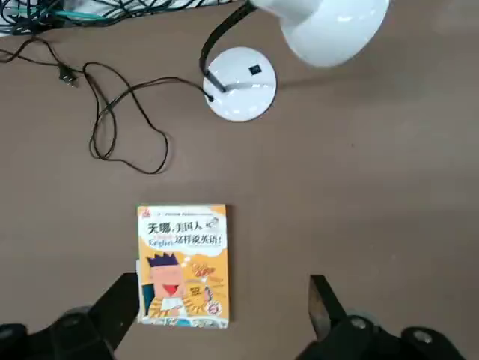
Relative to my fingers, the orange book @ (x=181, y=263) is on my left.
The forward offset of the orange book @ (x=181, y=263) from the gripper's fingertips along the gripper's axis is 0.392 m.
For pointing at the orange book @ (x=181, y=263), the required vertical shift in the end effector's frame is down.
